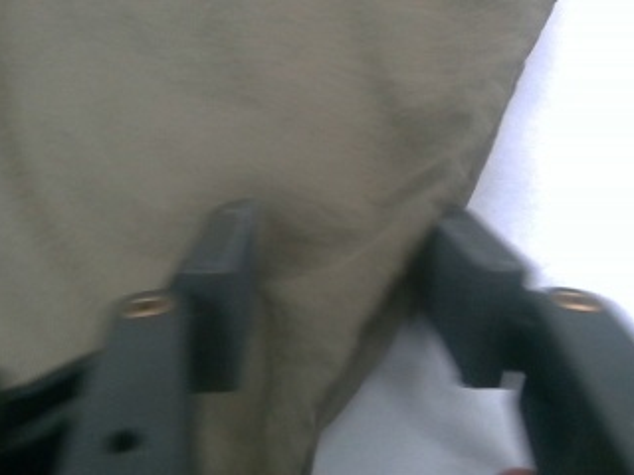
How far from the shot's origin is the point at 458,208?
0.327 feet

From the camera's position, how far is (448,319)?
8.7 centimetres

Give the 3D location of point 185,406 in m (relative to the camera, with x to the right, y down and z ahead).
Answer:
(-0.016, 0.021, 0.053)

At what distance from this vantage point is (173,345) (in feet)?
0.20

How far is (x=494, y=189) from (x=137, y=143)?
0.11 metres

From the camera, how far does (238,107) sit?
13.7 cm

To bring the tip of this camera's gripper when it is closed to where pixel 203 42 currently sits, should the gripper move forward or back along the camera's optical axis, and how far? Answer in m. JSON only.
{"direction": "forward", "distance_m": 0.040}

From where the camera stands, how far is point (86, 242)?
0.439 ft

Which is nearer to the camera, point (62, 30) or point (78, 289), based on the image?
point (78, 289)

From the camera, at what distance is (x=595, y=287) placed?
0.12 metres

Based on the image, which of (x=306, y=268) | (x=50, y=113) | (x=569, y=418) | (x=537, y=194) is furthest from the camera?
(x=50, y=113)

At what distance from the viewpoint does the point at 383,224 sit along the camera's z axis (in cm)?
10.5

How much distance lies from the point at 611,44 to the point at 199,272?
0.534 feet

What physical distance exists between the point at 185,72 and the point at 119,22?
0.04m

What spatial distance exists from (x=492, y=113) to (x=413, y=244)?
43mm

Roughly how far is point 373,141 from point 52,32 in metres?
0.14

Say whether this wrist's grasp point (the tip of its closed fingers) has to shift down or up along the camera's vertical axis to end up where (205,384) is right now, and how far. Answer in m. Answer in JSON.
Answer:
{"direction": "down", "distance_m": 0.021}

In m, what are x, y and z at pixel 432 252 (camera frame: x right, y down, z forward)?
(0.025, 0.003, 0.094)

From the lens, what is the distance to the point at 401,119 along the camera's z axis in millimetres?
121

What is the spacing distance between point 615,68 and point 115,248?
6.88 inches

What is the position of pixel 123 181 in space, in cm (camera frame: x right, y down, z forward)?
(-6.3, -1.8, 13.8)

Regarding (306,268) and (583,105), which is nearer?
(306,268)

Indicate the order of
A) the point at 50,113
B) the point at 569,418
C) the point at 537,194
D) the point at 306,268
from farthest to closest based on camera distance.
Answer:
the point at 50,113 > the point at 537,194 > the point at 306,268 > the point at 569,418

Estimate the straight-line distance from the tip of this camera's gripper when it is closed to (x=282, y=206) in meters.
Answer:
0.02

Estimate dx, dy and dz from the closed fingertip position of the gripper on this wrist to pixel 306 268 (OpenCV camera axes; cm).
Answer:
(-0.8, 0.1, -0.2)

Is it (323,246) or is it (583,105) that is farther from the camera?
(583,105)

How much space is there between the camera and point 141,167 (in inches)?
5.43
